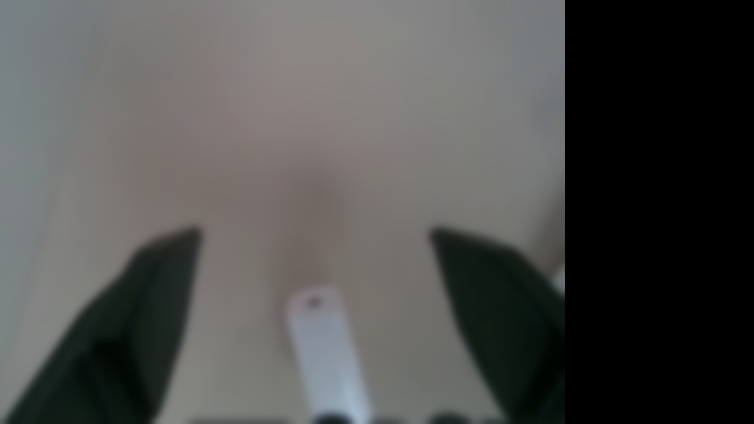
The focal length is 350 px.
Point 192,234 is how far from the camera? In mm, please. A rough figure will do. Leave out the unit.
97
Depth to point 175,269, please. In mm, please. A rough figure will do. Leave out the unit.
81
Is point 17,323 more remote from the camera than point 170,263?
yes
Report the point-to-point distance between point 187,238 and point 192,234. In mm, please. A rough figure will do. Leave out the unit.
5
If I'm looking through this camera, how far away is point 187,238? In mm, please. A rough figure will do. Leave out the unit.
92
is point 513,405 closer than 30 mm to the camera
no
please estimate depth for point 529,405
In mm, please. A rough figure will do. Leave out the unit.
64
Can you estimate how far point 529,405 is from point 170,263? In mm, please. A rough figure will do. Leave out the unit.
77
